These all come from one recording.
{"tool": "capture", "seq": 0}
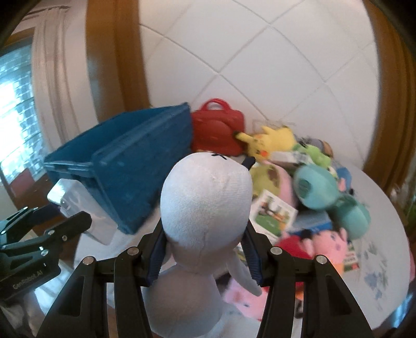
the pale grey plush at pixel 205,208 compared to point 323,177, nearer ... The pale grey plush at pixel 205,208
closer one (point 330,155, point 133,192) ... Point 133,192
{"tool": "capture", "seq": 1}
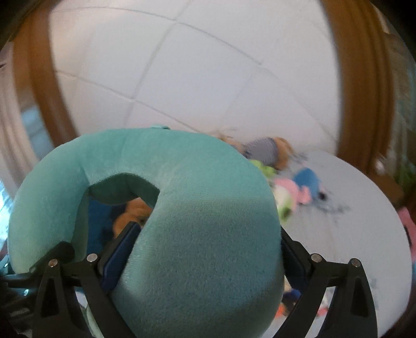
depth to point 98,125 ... 70 cm
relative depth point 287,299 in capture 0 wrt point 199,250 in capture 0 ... -4 cm
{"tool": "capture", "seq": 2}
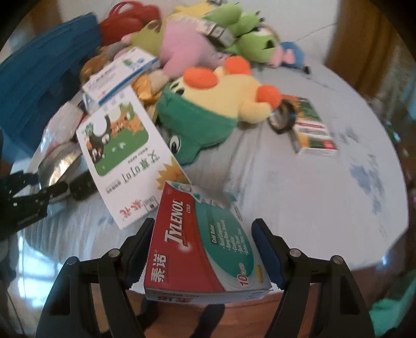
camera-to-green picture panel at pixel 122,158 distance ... 17 cm
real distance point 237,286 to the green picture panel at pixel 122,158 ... 17 cm
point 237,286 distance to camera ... 7 cm
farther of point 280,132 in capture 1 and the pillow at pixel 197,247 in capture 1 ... Point 280,132 in capture 1
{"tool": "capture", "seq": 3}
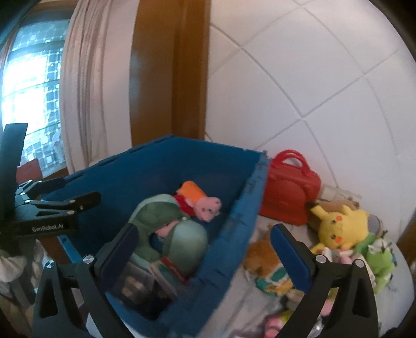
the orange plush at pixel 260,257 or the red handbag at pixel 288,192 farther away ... The red handbag
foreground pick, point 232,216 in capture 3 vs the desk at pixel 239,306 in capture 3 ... Point 232,216 in capture 3
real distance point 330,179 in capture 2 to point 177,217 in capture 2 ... 24 cm
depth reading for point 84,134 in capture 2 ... 17 cm
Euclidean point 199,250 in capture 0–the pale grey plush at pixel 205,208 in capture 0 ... 3 cm
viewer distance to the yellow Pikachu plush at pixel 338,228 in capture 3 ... 39 cm
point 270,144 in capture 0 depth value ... 60 cm
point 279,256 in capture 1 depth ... 8 cm
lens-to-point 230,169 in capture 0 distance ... 8 cm
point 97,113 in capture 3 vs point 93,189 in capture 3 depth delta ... 68 cm
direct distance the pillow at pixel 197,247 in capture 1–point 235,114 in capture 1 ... 69 cm
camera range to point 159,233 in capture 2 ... 8 cm
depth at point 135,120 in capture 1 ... 70 cm
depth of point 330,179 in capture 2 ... 20 cm
